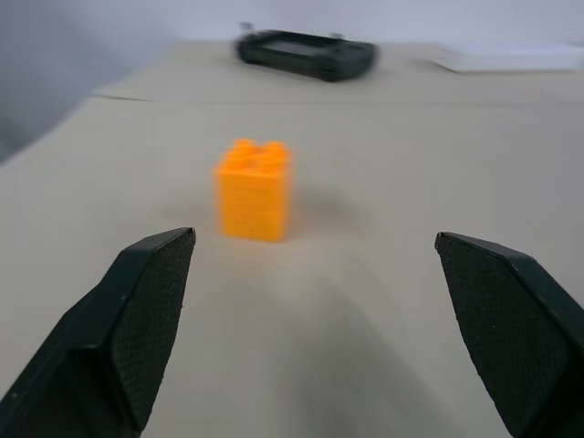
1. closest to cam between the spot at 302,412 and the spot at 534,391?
The spot at 534,391
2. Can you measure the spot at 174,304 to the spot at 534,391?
About 7 centimeters
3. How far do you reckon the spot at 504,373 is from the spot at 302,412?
About 6 centimeters
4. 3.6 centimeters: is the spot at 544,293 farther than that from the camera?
Yes
